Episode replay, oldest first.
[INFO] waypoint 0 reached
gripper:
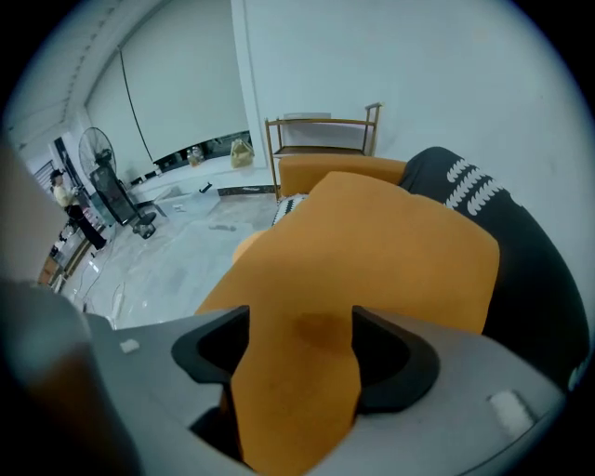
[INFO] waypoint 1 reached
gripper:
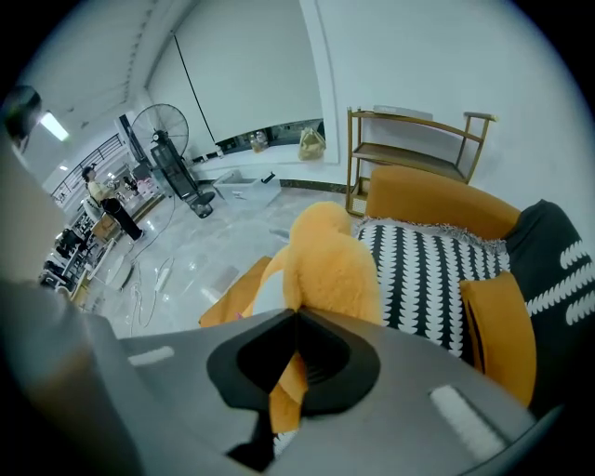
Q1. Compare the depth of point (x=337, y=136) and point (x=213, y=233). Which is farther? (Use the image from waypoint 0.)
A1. point (x=337, y=136)

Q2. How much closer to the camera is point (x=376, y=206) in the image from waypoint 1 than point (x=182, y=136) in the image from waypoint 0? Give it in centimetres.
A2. 72.1cm

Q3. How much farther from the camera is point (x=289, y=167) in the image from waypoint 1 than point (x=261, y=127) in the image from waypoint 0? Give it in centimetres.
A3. 31.7cm

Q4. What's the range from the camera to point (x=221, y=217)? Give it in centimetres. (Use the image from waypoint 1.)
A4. 139.8cm

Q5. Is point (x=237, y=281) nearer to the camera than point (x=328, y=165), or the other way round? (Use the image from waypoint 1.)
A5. point (x=237, y=281)

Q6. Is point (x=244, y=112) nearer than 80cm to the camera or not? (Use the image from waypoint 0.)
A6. no

